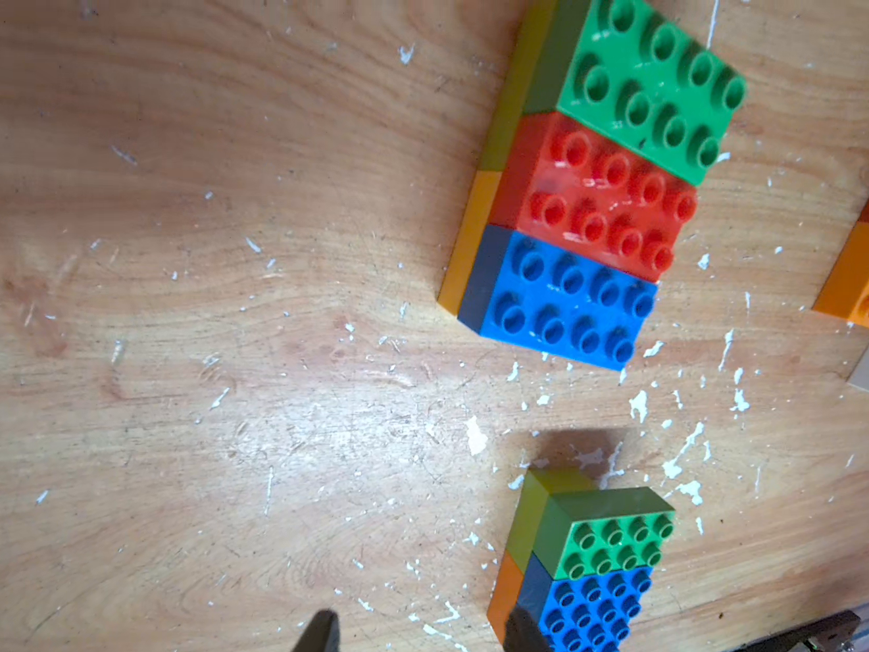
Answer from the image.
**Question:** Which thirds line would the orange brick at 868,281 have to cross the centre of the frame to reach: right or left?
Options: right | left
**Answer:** left

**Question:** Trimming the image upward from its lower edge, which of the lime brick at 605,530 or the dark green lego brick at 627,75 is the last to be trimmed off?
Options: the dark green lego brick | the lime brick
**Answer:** the dark green lego brick

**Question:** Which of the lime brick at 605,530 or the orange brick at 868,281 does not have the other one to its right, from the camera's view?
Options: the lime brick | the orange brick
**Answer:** the orange brick

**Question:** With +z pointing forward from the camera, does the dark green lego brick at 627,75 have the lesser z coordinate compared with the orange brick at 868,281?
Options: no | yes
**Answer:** yes

